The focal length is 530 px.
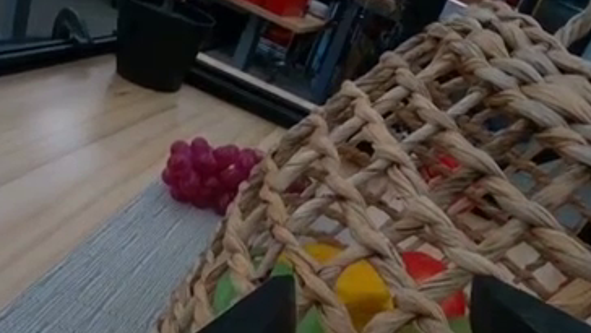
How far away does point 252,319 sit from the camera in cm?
8.3

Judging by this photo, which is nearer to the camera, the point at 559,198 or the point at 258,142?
the point at 559,198

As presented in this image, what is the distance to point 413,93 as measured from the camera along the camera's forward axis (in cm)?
17.1

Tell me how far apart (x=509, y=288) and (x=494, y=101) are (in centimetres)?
7.3

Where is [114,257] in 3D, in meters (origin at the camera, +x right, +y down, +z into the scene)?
(-0.124, 0.063, 0.372)

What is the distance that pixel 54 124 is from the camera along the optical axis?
0.519 metres

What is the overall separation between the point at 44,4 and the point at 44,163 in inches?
158.85

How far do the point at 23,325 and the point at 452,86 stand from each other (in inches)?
10.18

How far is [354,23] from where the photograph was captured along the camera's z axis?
2804 mm

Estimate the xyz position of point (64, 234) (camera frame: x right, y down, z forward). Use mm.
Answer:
(-159, 48, 375)

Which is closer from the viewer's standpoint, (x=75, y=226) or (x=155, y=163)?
(x=75, y=226)

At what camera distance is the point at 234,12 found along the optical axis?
2.711m

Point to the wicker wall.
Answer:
(551, 223)

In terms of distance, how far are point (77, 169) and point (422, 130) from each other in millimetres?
377

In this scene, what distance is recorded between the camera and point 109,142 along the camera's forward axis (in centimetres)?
52.8

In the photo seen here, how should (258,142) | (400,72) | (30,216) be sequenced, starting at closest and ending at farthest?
(400,72) < (30,216) < (258,142)

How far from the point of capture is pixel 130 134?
0.565 meters

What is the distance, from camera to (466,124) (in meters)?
0.157
